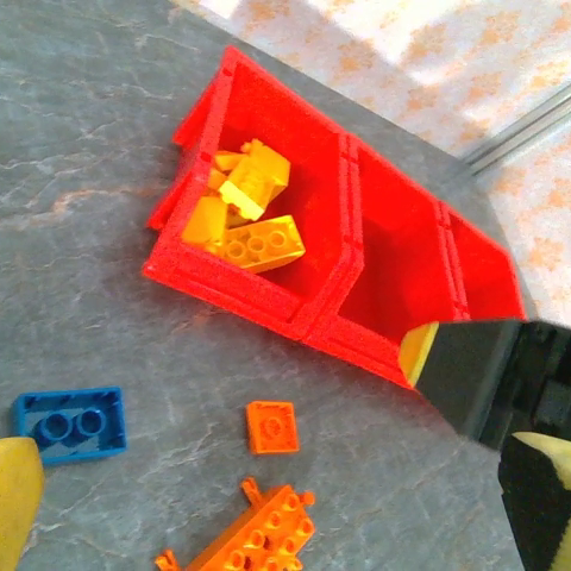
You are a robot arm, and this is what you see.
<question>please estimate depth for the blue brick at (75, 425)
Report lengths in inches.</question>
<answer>Around 8.7 inches</answer>
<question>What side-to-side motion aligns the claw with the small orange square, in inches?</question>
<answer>0.1 inches right</answer>
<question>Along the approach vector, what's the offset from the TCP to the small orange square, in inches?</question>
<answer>Around 6.6 inches</answer>
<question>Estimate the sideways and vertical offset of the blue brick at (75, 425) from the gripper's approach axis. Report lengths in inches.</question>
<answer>3.6 inches left; 3.3 inches down</answer>
